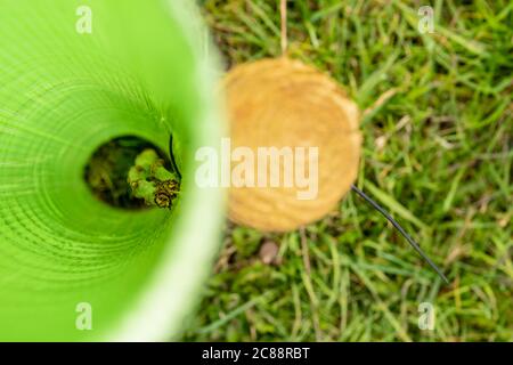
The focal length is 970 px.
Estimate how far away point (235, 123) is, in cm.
56.6
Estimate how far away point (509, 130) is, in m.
0.623
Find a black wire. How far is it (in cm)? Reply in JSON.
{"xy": [401, 232], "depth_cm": 51.1}
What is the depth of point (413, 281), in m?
0.622
